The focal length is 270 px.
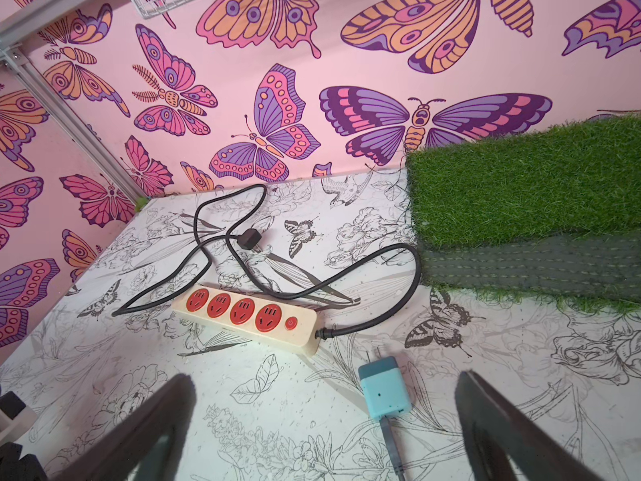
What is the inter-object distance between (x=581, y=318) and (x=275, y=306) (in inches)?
13.39

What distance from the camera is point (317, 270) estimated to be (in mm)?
421

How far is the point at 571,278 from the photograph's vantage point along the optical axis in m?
0.29

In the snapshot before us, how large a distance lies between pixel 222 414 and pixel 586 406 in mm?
363

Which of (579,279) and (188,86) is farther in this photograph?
(188,86)

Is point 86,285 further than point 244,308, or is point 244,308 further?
point 86,285

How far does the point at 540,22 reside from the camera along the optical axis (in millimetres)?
361

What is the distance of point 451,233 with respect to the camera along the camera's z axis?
0.36m

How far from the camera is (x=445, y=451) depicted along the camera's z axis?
0.24m

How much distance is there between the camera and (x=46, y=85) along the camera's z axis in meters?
0.63

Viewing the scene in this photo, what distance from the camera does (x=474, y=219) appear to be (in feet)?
1.19

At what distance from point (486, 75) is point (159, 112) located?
0.66m

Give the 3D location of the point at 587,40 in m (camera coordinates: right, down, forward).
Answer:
(0.370, -0.258, 0.362)

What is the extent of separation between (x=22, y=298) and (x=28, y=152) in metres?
0.30

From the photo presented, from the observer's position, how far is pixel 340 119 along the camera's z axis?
20.68 inches

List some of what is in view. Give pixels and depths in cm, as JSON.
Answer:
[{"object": "teal charger adapter", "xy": [383, 391], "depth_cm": 26.4}]

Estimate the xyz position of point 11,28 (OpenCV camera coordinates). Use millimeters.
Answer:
(-601, -385, 525)
